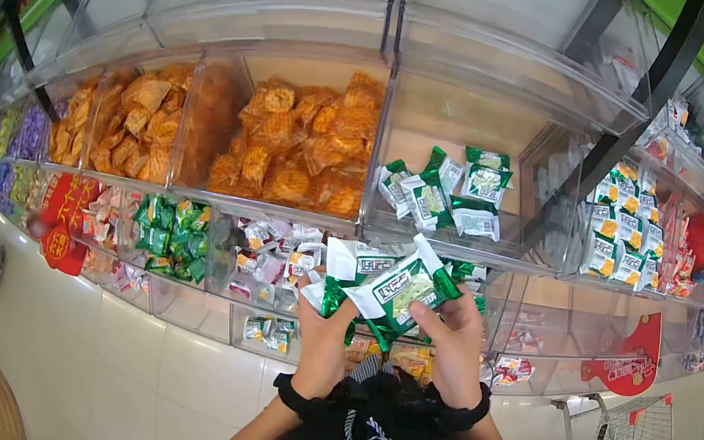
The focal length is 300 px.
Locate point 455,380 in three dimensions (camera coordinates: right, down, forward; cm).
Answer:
(9.8, 15.3, 24.0)

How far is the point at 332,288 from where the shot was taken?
11.33 inches

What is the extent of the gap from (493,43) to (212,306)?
1.019 meters

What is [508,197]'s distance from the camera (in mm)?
542

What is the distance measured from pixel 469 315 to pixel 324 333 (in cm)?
14.5

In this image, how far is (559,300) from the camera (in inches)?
25.75

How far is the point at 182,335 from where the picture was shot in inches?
47.10

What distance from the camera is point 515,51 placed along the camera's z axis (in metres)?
0.203

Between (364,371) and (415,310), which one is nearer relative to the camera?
(415,310)

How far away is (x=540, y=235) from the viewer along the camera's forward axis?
0.477 m

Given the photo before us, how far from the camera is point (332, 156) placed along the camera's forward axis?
1.561ft

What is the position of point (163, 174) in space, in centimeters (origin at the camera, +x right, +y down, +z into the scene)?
(-31.2, -8.0, 41.3)

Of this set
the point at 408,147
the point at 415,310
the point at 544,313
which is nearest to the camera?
the point at 415,310

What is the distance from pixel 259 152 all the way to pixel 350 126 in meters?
0.152

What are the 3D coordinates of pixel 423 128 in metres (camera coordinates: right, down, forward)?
(0.140, -0.186, 0.563)

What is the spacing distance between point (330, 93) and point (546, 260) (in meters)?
0.489

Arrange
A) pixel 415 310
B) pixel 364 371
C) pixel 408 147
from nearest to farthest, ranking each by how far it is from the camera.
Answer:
1. pixel 415 310
2. pixel 364 371
3. pixel 408 147

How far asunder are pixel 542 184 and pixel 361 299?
462mm

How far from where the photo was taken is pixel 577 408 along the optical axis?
1029 mm

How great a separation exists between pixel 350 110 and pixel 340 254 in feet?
0.983

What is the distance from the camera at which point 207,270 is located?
546 mm

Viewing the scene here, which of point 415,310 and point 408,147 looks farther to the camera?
point 408,147
